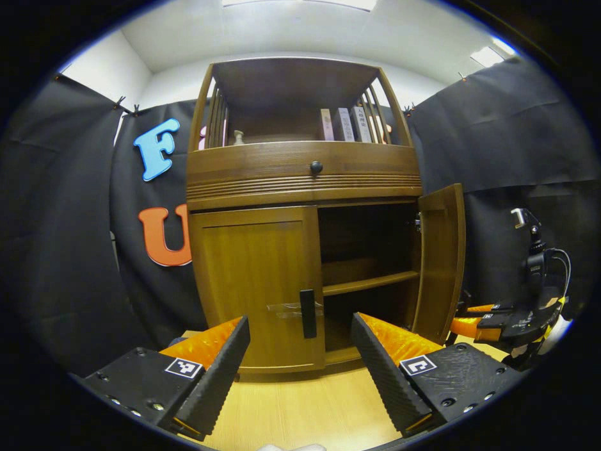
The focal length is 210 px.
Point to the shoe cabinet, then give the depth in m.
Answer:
(306, 174), 0.408 m

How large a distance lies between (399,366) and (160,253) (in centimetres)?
94.5

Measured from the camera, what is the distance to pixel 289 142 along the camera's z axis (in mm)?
407

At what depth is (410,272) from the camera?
0.466 meters

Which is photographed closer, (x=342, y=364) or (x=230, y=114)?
(x=342, y=364)

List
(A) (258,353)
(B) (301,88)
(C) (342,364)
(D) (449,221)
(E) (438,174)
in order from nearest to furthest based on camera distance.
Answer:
(D) (449,221)
(A) (258,353)
(C) (342,364)
(B) (301,88)
(E) (438,174)

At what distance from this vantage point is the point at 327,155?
41.5 cm

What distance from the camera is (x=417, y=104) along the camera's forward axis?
39.15 inches

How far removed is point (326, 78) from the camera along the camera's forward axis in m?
0.544

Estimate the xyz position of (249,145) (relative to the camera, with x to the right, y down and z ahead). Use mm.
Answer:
(-107, -192, 395)

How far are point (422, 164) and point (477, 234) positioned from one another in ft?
2.007

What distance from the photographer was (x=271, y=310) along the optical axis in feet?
1.334

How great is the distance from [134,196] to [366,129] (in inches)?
40.29

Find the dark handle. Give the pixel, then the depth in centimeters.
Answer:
(308, 313), 39.0 centimeters

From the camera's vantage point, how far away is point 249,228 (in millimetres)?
391

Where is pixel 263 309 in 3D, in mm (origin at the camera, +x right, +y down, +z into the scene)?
(-81, 204, 404)

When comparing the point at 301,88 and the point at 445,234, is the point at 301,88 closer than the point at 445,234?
No

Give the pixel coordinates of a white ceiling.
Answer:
(293, 20)

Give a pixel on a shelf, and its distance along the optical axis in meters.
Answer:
[368,283], 0.438 meters

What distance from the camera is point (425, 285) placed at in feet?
1.357

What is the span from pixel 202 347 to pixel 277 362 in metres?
0.464
